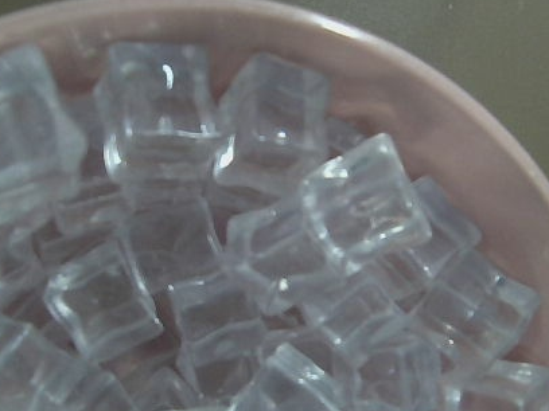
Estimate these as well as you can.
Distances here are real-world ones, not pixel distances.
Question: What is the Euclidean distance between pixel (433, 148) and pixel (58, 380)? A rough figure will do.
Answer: The vector from pixel (433, 148) to pixel (58, 380) has a length of 11 cm.

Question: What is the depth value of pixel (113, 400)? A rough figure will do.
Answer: Pixel (113, 400) lies at roughly 16 cm from the camera.

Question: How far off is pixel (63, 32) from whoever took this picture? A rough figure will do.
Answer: Pixel (63, 32) appears at a camera distance of 11 cm.

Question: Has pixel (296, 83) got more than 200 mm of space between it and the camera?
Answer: no

